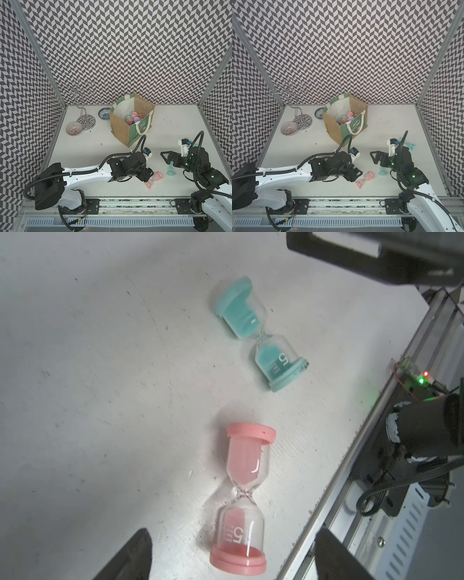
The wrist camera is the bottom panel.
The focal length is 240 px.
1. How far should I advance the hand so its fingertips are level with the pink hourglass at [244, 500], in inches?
The pink hourglass at [244, 500]: 3.1 in.
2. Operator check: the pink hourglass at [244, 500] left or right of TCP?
It's right for the pink hourglass at [244, 500].
